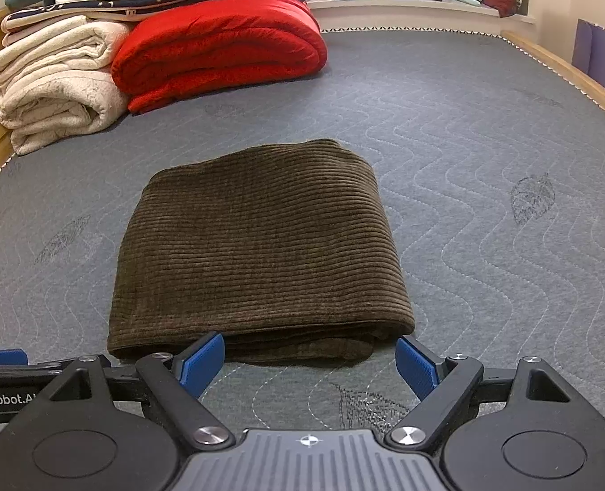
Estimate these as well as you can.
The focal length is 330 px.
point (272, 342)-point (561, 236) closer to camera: point (272, 342)
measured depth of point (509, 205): 16.5 in
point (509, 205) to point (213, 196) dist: 16.2 in
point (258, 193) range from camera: 15.2 in
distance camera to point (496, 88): 28.0 in
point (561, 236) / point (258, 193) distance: 16.5 in
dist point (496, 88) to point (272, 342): 33.5 in
